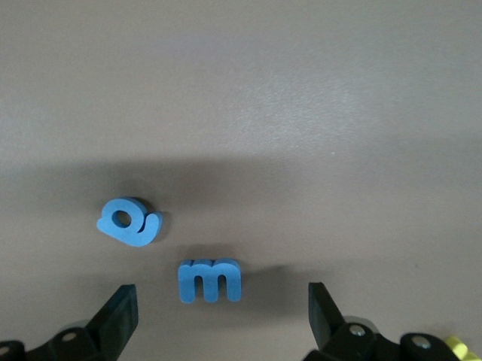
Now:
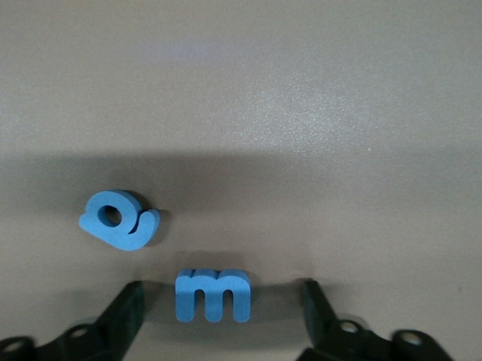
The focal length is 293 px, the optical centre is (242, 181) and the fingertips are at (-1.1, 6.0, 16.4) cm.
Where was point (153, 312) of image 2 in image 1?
[161, 295]
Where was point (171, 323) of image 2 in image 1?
[176, 304]
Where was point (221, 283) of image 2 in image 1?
[215, 270]
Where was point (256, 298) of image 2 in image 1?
[246, 281]
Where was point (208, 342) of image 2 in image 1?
[208, 319]
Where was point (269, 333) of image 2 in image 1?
[259, 310]
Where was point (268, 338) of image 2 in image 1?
[258, 314]
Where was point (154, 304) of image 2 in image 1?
[161, 289]
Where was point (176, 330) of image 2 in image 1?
[181, 309]
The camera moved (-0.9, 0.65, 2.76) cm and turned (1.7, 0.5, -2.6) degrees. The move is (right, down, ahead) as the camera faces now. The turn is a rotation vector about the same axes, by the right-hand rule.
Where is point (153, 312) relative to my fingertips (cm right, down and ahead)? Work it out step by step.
Match in image 1: (161, 295)
Lens distortion: small
Without the rotation = (161, 295) rotated by (-1.7, -0.5, 2.6) degrees = (152, 302)
Parallax in y = 302 - 312 = -10 px
Pixels from centre = 302 - 181 = 121 px
Depth = (focal length * move down - pixels from centre * move ahead) / parallax = (293 * 0.65 - 121 * 2.76) / (-10) = (190.45 - 333.96) / (-10) = -143.51 / (-10) = 14.4 cm
Right of the camera = (x - centre x) * depth / focal length = (153 - 242) * 14.4 / 293 = -4.4 cm
Down from the camera = (y - centre y) * depth / focal length = (312 - 181) * 14.4 / 293 = 6.4 cm
Offset = (right, down, depth) - fingertips = (-4.4, 6.4, 14.4) - (-1.1, 6.0, 16.4) = (-3.3, 0.4, -2.0) cm
Between the fingers? maybe
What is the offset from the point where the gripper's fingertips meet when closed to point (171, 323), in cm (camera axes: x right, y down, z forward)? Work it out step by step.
Match in image 1: (176, 304)
Lens distortion: small
Without the rotation = (176, 304) rotated by (-1.7, -0.5, 2.6) degrees = (167, 311)
Parallax in y = 311 - 323 = -12 px
Pixels from centre = 311 - 181 = 130 px
Depth = (focal length * move down - pixels from centre * move ahead) / parallax = (293 * 0.65 - 130 * 2.76) / (-12) = (190.45 - 358.8) / (-12) = -168.35 / (-12) = 14.0 cm
Right of the camera = (x - centre x) * depth / focal length = (171 - 242) * 14.0 / 293 = -3.4 cm
Down from the camera = (y - centre y) * depth / focal length = (323 - 181) * 14.0 / 293 = 6.8 cm
Offset = (right, down, depth) - fingertips = (-3.4, 6.8, 14.0) - (-1.1, 6.0, 16.4) = (-2.3, 0.8, -2.4) cm
Between the fingers? maybe
